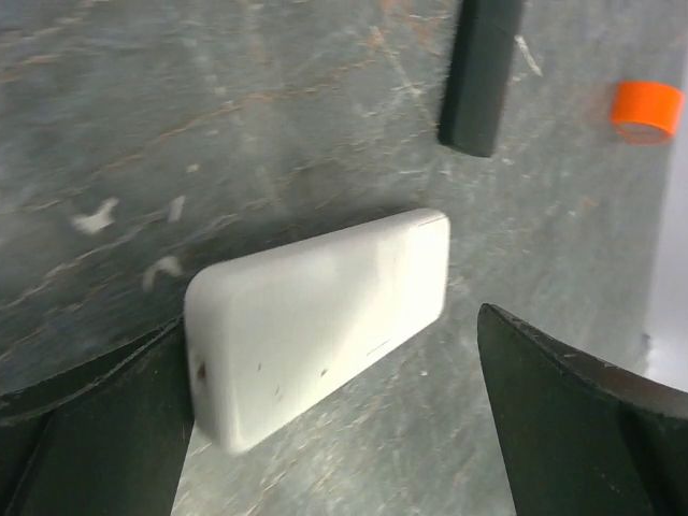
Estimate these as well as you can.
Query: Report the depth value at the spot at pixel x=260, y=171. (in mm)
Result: 155
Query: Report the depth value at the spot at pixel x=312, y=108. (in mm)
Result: 164
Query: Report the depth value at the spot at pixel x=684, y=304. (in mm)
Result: 596
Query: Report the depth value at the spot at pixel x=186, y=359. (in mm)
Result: 128
